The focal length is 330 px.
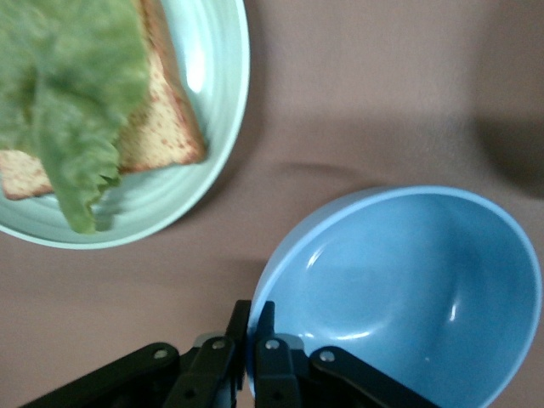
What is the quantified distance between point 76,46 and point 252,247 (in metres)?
0.137

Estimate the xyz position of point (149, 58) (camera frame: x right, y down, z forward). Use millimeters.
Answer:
(-60, -71, 155)

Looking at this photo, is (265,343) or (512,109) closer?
(265,343)

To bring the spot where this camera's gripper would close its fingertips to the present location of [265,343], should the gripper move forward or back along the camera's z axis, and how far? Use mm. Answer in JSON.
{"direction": "back", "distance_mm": 45}

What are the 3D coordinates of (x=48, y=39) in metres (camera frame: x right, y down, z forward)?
(-0.104, -0.078, 0.151)

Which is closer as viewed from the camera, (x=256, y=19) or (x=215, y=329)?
(x=256, y=19)

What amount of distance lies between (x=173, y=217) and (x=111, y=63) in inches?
3.08

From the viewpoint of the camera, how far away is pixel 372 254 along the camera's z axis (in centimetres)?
17.8

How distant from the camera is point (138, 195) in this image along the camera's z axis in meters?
0.194

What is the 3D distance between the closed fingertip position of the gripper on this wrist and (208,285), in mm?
62

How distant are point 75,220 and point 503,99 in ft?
0.781

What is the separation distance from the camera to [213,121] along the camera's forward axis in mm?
177

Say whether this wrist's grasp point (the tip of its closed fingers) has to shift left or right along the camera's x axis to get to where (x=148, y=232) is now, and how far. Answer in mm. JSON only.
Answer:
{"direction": "left", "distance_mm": 58}

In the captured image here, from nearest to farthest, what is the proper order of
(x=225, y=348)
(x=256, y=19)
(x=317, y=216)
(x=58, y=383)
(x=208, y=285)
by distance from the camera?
(x=225, y=348), (x=317, y=216), (x=256, y=19), (x=208, y=285), (x=58, y=383)

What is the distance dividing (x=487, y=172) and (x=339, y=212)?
0.112 m

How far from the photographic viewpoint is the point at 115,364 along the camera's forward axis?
0.106 metres

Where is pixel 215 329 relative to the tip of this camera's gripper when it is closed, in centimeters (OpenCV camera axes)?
(-3.0, 2.1, 6.0)

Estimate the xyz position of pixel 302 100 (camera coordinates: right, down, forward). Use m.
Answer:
(0.015, -0.058, 0.180)

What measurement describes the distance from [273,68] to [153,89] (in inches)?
2.48

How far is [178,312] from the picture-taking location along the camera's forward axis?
0.731ft

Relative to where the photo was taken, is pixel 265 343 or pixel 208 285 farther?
pixel 208 285

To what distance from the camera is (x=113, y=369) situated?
0.102 meters

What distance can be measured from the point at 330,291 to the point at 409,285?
0.044 metres

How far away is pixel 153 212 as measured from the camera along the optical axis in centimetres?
18.6

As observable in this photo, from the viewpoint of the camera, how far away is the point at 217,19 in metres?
0.163

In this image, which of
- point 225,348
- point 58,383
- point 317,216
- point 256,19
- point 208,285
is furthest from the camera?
point 58,383

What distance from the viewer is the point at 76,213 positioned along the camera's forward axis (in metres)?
0.176
